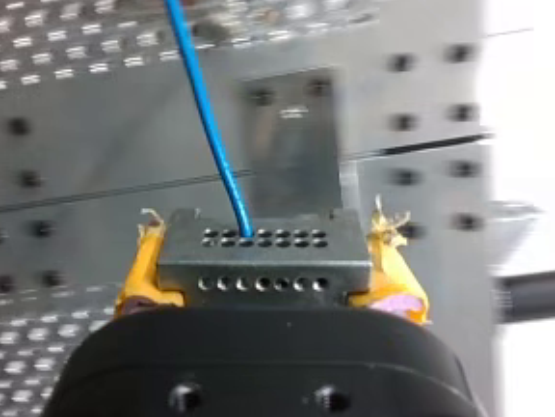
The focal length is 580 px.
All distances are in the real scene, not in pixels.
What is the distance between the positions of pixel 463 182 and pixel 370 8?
4.35 inches

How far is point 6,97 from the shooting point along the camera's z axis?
0.351 m

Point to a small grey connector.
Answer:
(261,259)

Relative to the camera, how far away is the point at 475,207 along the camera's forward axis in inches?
13.36

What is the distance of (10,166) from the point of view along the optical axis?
359mm

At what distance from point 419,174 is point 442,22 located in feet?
0.274

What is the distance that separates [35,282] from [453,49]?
11.17 inches

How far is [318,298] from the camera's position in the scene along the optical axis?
117 mm

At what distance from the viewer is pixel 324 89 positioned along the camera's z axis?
0.331 meters

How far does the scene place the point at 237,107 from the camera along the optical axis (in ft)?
1.115

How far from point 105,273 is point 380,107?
197 mm

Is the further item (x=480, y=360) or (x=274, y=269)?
(x=480, y=360)

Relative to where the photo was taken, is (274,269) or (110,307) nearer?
(274,269)

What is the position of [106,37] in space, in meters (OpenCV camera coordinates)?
(-0.099, -0.099, 0.339)

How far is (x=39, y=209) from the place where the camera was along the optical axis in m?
0.362

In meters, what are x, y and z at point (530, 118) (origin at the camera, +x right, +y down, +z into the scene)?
(0.146, -0.052, 0.341)

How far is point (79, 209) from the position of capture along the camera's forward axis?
361 millimetres
